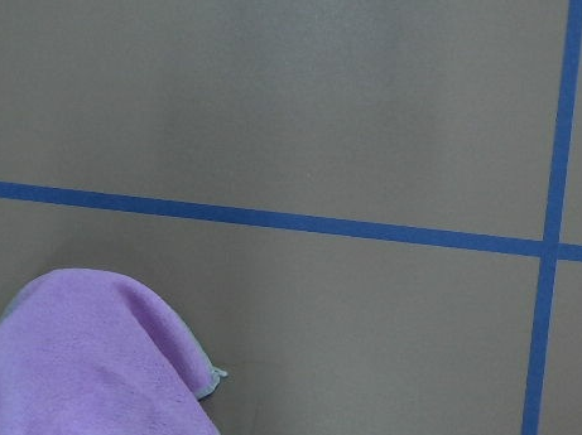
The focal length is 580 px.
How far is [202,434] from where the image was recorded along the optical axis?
1.138 ft

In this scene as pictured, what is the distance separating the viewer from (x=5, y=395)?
0.308 meters

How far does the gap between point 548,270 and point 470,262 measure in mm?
48

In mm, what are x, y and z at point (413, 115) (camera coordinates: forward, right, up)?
(367, 76, 64)

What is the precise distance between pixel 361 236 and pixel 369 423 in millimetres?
116

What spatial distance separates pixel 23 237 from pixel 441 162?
0.267m

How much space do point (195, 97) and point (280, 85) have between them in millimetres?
55

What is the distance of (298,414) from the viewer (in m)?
0.362

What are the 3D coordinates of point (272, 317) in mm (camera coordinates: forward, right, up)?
(364, -12, -62)

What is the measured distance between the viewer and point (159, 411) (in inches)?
13.47

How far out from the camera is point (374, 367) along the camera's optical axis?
1.188 ft

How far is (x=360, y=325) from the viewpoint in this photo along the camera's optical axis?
1.191 feet

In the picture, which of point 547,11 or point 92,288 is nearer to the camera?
point 92,288

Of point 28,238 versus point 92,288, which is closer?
point 92,288

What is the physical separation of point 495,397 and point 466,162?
0.147 metres

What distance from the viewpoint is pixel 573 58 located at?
0.367 meters

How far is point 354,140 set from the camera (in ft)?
1.203

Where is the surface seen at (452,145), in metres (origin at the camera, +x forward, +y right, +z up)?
(0.366, 0.100, 0.045)

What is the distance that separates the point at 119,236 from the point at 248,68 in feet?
0.437

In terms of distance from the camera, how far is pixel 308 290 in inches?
14.33
